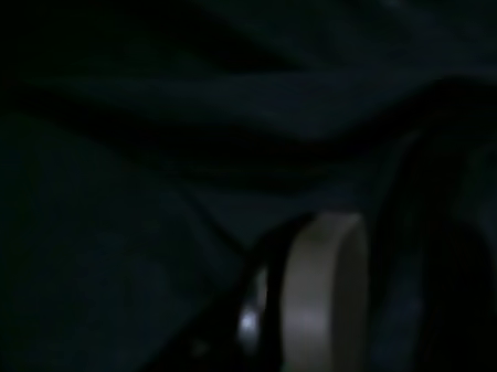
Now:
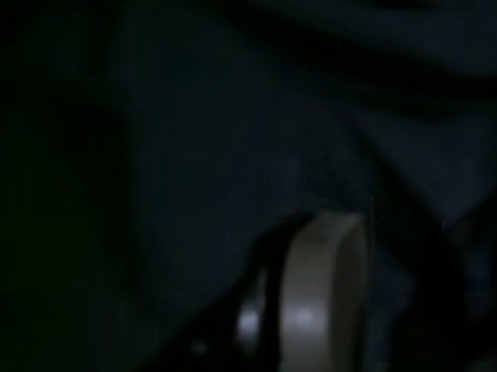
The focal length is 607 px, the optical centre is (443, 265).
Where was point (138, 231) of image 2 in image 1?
out of view
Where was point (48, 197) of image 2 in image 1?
out of view
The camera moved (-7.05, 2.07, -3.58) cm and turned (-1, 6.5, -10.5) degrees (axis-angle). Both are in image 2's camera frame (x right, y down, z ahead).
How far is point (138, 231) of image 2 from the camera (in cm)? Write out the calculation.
Match in image 1: out of view, so can't triangulate
Depth by eye: about 25.5 cm
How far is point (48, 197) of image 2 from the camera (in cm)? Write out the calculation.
Match in image 1: out of view, so can't triangulate
Depth by eye: about 25.2 cm
